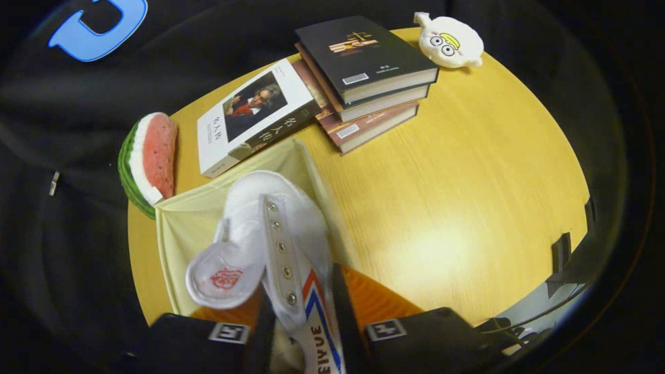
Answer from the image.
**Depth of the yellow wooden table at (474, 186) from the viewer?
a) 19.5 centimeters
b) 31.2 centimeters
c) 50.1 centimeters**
b)

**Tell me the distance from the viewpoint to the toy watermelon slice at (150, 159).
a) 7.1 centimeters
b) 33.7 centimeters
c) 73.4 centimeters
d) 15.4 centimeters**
b)

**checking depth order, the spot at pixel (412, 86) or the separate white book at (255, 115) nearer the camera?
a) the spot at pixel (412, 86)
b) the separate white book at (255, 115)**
a)

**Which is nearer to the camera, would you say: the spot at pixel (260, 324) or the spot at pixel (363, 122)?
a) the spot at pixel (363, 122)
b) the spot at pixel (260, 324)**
b)

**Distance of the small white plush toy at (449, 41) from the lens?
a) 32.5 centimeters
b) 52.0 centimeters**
a)

